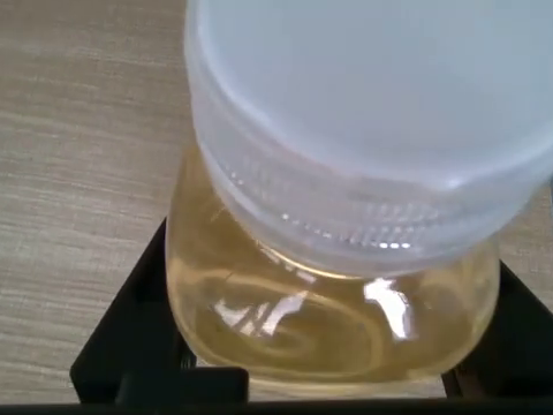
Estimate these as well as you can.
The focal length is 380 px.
is the spot at x=63, y=277 further away than 50 cm from cam
Answer:
No.
Find the depth of the spot at x=114, y=279.
Answer:
20 cm.
Can you see whether the spot at x=100, y=92 or the spot at x=2, y=269 is farther from the camera?
Answer:
The spot at x=100, y=92.
Tell me the distance from the viewpoint to the spot at x=97, y=271.
Answer:
20 cm.
How far are the spot at x=63, y=277 and the spot at x=2, y=269 from each other?
Answer:
3 cm.
distance from camera to the spot at x=30, y=254?
Answer:
20 cm.
does the camera sit more than 10 cm from the spot at x=12, y=129
Answer:
Yes.
